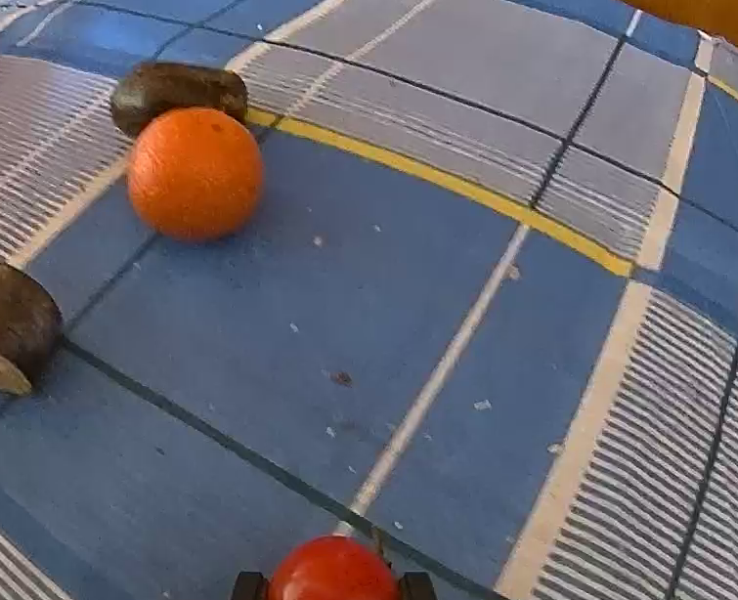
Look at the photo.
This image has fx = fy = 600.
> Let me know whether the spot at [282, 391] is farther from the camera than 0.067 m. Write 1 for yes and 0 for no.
1
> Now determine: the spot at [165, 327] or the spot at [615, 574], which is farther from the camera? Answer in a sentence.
The spot at [165, 327] is further.
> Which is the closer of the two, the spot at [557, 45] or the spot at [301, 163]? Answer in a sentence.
The spot at [301, 163] is closer to the camera.
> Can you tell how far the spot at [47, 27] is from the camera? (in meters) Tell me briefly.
Estimated at 0.273 m.
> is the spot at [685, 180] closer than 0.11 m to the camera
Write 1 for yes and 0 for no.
0
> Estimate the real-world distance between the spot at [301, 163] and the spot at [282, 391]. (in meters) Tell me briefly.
Somewhere around 0.087 m.
